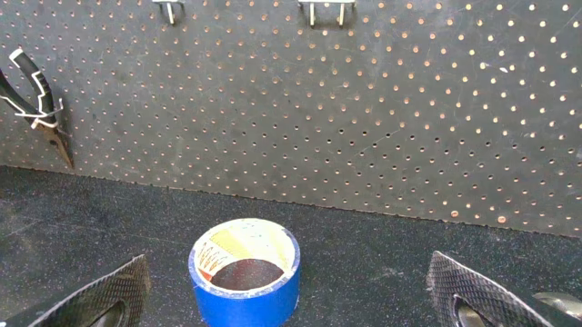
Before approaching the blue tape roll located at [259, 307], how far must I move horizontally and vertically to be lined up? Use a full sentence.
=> Depth aside, aligning with the blue tape roll needs a move of 24 mm left and 126 mm down.
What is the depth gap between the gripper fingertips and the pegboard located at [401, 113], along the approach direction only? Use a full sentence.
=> Measured along the approach axis, the fingertips are short of the pegboard by 235 mm.
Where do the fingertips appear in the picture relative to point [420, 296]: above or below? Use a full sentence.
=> The fingertips appear above point [420, 296] in the picture.
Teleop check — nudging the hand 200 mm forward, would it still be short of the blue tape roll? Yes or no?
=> No
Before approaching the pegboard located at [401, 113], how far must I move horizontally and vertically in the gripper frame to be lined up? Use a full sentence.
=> To center the pegboard located at [401, 113] on the tool axis, the gripper moves 115 mm right and 27 mm down.
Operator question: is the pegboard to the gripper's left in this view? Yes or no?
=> No
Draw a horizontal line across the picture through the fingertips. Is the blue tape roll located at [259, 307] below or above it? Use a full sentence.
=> The blue tape roll located at [259, 307] appears below the fingertips in the picture.
